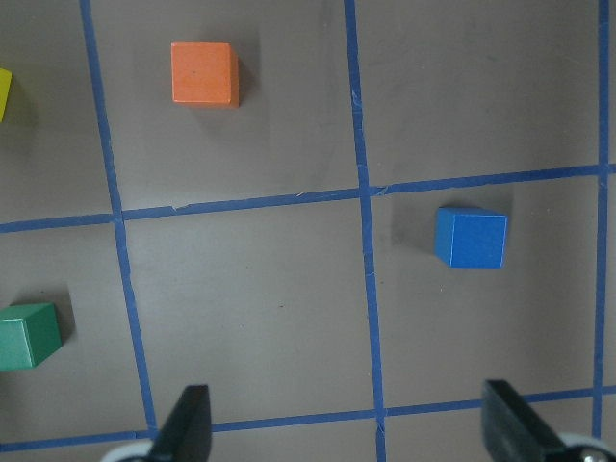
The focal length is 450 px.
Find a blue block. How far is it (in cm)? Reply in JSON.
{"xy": [472, 235], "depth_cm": 39.8}
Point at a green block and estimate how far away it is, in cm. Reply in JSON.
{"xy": [29, 326], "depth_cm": 41.6}
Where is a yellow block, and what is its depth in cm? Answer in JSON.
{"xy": [5, 76], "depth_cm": 40.8}
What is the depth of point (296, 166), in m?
0.437
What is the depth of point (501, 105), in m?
0.428
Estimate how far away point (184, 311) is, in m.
0.461
